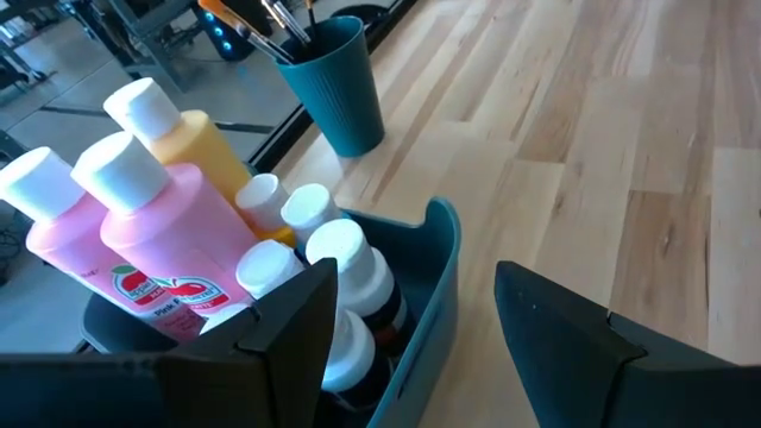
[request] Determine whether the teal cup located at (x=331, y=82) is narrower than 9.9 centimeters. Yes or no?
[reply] Yes.
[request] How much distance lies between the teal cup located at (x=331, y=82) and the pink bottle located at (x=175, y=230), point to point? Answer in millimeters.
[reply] 197 millimeters.
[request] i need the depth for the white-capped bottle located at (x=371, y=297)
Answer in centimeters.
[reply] 17.9 centimeters.
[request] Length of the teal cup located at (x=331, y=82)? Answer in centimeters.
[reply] 12.0 centimeters.
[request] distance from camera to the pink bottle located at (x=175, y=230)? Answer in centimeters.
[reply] 15.6 centimeters.
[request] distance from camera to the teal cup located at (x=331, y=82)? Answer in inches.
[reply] 12.2 inches.
